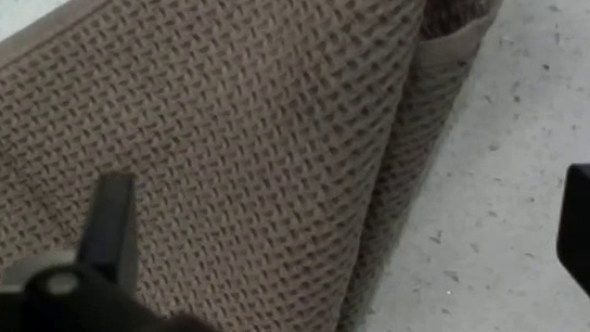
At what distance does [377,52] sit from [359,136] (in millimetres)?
23

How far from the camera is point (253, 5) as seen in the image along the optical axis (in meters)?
0.218

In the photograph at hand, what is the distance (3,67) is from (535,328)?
0.198 metres

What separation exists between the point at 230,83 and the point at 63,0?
0.211 feet

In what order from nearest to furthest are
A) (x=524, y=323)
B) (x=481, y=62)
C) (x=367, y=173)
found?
(x=367, y=173)
(x=481, y=62)
(x=524, y=323)

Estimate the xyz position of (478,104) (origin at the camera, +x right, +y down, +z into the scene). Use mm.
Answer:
(55, -19, 246)

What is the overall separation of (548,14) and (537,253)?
0.267 ft

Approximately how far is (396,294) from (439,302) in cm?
1.5

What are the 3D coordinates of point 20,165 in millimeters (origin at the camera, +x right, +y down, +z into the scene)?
(-91, 0, 255)

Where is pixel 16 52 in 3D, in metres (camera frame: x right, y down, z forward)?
(-0.088, -0.036, 0.240)

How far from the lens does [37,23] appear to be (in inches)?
9.41

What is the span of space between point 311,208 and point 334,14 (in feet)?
0.185

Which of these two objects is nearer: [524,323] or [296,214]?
[296,214]

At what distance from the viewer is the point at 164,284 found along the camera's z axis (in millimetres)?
262

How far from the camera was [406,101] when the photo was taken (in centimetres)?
21.8

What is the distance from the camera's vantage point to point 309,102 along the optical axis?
0.213 m

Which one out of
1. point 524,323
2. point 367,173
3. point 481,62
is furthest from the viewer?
point 524,323

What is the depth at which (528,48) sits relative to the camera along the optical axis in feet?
0.775

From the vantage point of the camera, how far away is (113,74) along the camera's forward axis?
0.239m

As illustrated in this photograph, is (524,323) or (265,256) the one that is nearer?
(265,256)

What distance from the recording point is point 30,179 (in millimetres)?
257

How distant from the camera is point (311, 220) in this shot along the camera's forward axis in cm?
22.7
